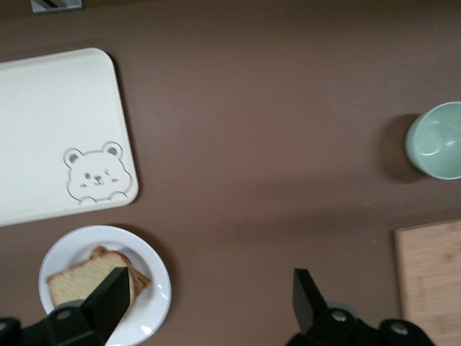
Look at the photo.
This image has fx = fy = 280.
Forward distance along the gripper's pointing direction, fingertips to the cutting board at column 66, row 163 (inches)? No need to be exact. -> 13 inches
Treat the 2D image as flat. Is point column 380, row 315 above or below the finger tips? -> below
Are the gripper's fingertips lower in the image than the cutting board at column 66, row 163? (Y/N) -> Y
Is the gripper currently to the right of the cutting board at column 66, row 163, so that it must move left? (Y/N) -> Y
